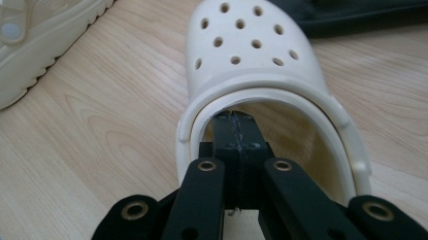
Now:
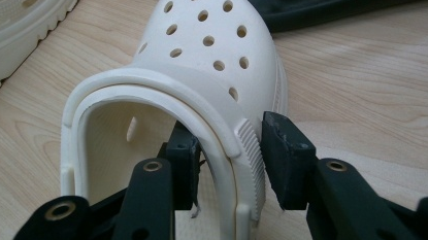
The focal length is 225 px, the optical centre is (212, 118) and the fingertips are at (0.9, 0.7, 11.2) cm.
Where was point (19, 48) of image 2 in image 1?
[72, 31]
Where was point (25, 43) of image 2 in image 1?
[77, 26]
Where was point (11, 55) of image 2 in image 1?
[66, 36]
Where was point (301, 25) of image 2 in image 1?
[333, 33]
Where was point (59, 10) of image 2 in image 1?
out of view
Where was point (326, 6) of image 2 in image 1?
[360, 18]
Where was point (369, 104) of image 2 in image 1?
[387, 115]
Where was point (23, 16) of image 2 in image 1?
[78, 2]
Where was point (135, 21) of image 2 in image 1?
[175, 14]
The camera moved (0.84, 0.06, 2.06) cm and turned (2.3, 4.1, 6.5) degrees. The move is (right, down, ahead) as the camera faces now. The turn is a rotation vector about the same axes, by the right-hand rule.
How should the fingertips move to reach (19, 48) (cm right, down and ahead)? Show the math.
Same point in image 1: (72, 31)
Lens distortion: small
Without the rotation = (72, 31) rotated by (-2.3, -4.1, -6.5) degrees = (42, 55)
Disparity in x = 42 - 19 = 23 px
Pixels from centre = 42 - 212 = -170 px
Depth = (focal length × move right - pixels from centre × move ahead) / disparity = (225 × 0.84 - (-170) × 2.06) / 23 = (189 - (-350.2)) / 23 = 539.2 / 23 = 23.4 cm
Right of the camera ≈ -20.4 cm
Down from the camera ≈ -7.3 cm
From the fingertips = (right, down, depth) - fingertips = (-20.4, -7.3, 23.4) - (0.9, 0.7, 11.2) = (-21.3, -8.0, 12.2) cm
Between the fingers? no
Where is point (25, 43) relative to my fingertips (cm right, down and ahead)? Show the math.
Same point in image 1: (77, 26)
Lens distortion: small
Without the rotation = (77, 26) rotated by (-2.3, -4.1, -6.5) degrees = (47, 49)
Disparity in x = 47 - 25 = 22 px
Pixels from centre = 47 - 212 = -165 px
Depth = (focal length × move right - pixels from centre × move ahead) / disparity = (225 × 0.84 - (-165) × 2.06) / 22 = (189 - (-339.9)) / 22 = 528.9 / 22 = 24.0 cm
Right of the camera ≈ -20.2 cm
Down from the camera ≈ -8.0 cm
From the fingertips = (right, down, depth) - fingertips = (-20.2, -8.0, 24.0) - (0.9, 0.7, 11.2) = (-21.1, -8.7, 12.8) cm
Between the fingers? no
